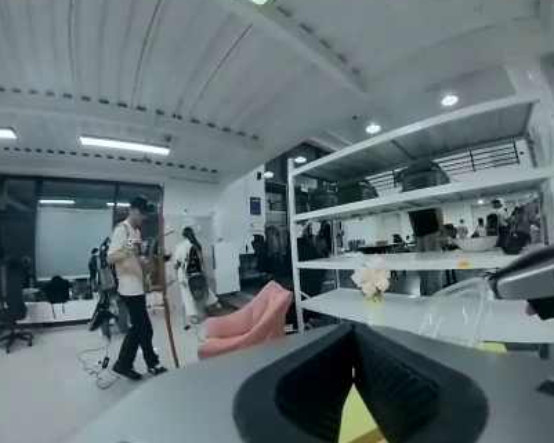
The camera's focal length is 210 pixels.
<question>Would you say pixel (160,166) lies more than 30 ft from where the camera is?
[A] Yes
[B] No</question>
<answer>B</answer>
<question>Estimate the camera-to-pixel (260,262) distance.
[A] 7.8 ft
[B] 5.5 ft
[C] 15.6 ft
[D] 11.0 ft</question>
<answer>C</answer>
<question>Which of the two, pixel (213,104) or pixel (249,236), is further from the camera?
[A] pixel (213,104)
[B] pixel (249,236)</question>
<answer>B</answer>
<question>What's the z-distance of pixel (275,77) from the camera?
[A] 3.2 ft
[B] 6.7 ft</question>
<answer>B</answer>
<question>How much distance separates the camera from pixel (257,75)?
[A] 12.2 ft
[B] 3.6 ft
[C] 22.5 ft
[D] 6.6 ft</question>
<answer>D</answer>
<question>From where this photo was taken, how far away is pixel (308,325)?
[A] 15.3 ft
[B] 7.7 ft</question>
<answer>B</answer>
